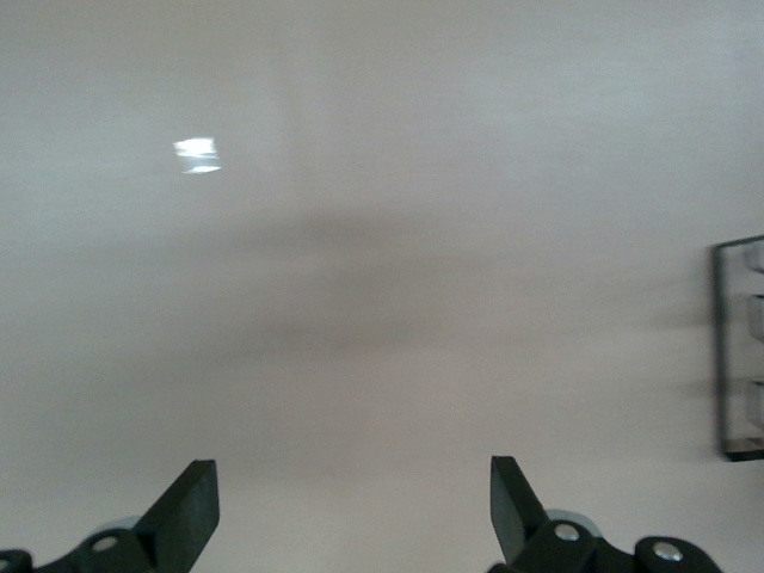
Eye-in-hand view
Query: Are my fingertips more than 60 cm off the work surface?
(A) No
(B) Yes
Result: A
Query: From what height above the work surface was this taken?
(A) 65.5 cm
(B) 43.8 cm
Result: B
